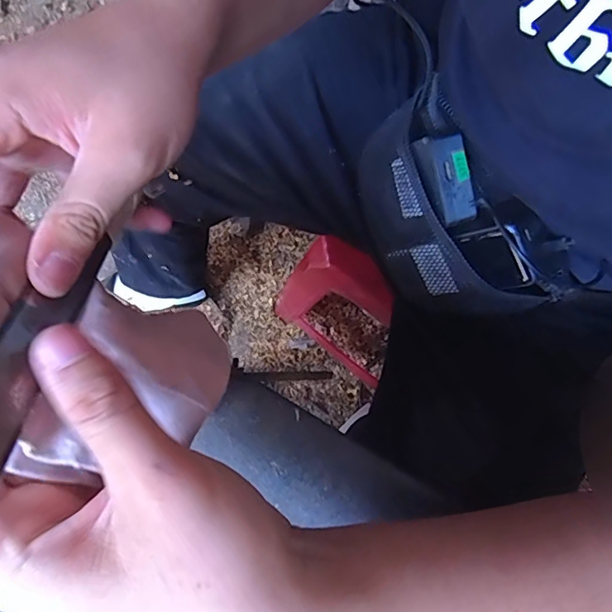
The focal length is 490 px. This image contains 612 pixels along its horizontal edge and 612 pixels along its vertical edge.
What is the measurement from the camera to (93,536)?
14.9cm

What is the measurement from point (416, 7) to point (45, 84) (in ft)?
1.249

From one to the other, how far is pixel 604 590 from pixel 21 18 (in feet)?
4.848

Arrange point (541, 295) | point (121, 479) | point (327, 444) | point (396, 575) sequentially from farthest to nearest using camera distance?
point (541, 295)
point (327, 444)
point (396, 575)
point (121, 479)

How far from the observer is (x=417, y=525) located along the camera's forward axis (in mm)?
212

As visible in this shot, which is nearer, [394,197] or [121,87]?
[121,87]

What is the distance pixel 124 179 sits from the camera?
189 millimetres

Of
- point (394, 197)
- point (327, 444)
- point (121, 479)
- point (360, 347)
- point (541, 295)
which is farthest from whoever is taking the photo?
point (360, 347)

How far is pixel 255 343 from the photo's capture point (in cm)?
98.4

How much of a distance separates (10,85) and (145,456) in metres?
0.135

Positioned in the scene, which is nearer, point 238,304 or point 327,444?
point 327,444

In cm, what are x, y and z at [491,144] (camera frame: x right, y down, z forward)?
(13.4, -11.6, 35.2)

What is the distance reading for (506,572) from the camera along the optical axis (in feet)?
0.604

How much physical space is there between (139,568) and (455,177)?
1.118 ft

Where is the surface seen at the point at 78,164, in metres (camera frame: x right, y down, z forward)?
(-0.087, -0.054, 0.188)

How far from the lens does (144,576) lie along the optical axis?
5.53 inches

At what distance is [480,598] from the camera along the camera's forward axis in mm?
178

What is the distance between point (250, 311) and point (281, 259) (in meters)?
0.128

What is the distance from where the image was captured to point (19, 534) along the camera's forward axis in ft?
0.479

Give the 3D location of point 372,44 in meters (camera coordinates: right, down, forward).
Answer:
(0.064, -0.251, 0.468)

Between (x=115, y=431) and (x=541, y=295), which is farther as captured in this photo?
(x=541, y=295)

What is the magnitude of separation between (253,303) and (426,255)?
62.9cm

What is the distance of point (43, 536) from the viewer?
14.6 centimetres
